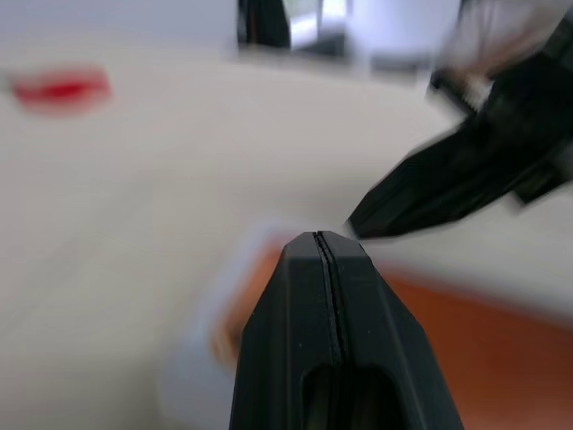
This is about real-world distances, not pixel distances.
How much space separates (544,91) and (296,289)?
0.117m

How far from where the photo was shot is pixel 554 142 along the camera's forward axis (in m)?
0.135

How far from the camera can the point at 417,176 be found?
15.3 centimetres

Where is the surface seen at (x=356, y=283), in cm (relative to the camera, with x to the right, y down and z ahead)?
(1.2, 1.2, 6.9)

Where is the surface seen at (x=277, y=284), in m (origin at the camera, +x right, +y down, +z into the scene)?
(-0.002, 0.013, 0.073)

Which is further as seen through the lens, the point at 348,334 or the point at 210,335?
the point at 210,335

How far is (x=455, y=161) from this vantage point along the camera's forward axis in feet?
0.488

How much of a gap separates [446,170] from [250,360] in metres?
0.117

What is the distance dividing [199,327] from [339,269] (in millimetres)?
108

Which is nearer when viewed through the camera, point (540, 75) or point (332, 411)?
point (332, 411)

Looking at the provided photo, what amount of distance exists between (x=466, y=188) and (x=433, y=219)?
1.6 centimetres

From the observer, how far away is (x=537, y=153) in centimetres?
14.0

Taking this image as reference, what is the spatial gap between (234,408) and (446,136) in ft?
0.436

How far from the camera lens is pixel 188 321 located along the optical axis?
166 mm

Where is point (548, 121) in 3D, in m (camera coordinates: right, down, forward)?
(0.087, -0.031, 0.130)

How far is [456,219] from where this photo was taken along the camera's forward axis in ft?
0.497

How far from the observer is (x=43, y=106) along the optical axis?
34.6 centimetres

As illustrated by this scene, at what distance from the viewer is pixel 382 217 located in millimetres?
155

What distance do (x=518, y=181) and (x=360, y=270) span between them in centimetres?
10.5

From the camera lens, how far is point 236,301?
176 millimetres
